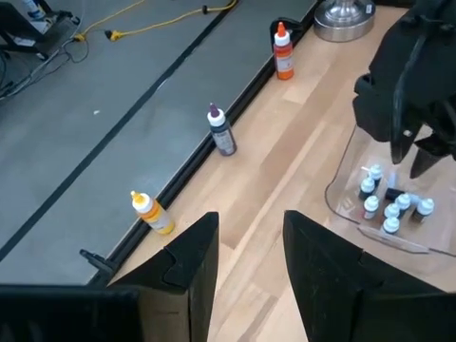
depth reading for the yellow-orange bottle @ (150, 210): 45.7 cm
the yellow-orange bottle @ (150, 210) L-R distance from jaws: 10.8 cm to the left
